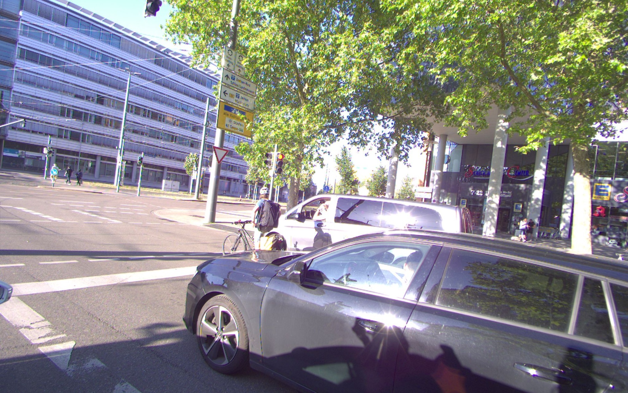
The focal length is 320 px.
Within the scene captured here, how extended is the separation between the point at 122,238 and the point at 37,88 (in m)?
55.8

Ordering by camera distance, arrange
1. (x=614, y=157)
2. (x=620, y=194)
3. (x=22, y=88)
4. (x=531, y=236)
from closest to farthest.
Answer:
(x=531, y=236) < (x=620, y=194) < (x=614, y=157) < (x=22, y=88)

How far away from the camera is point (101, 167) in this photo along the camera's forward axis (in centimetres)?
5610

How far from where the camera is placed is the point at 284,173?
15.7m

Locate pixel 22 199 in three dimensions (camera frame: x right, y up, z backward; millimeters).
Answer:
(-13149, 245, -14465)

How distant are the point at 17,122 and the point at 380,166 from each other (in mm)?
45928

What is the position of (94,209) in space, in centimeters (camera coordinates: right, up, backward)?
(-1020, -16, -1488)

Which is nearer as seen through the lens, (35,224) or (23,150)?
(35,224)

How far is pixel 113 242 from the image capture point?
7857mm

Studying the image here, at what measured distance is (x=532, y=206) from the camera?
2742cm

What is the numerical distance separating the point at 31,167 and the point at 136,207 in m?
45.8

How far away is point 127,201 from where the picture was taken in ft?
70.3

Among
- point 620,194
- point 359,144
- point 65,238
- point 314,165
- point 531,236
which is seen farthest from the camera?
point 620,194

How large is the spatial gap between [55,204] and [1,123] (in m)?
53.8

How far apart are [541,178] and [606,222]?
1566 cm

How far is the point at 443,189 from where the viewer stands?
39191mm

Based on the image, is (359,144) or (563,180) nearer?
(359,144)

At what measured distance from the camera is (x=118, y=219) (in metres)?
12.5

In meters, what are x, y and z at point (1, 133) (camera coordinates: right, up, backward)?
(-44.04, 9.70, -45.30)

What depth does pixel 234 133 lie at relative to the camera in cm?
1506

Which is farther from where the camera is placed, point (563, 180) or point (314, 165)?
point (563, 180)

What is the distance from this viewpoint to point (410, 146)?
22.5 m

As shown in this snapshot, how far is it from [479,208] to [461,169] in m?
4.91
